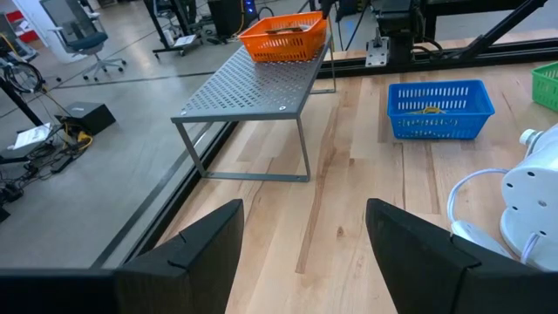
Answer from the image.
The off-center distance of the grey stand at 252,92 from the gripper centerline is 2 inches left.
The axial distance from the jaws to the grey stand at 252,92 is 15 inches.
